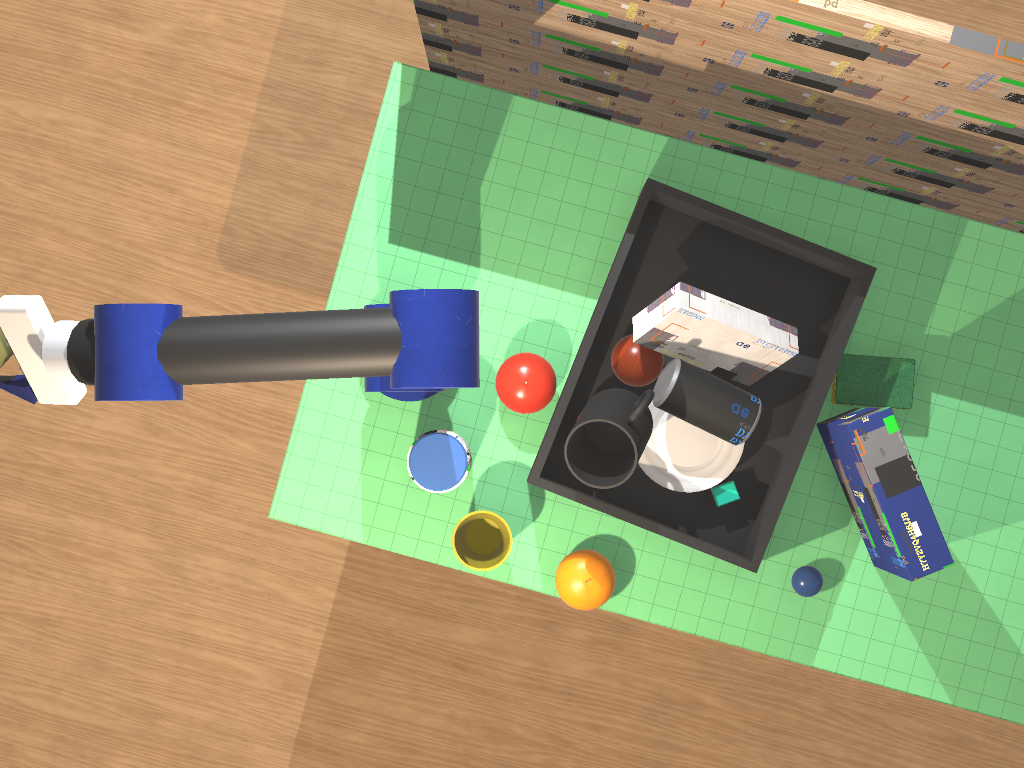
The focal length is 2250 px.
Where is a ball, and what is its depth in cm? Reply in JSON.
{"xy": [636, 363], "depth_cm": 278.8}
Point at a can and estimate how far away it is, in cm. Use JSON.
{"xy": [707, 402], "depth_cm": 273.1}
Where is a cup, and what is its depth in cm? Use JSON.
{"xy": [482, 540], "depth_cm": 284.9}
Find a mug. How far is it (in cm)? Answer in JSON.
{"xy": [609, 437], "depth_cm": 277.5}
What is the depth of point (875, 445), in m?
2.58
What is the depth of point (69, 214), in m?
3.76
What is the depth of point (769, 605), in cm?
285.2
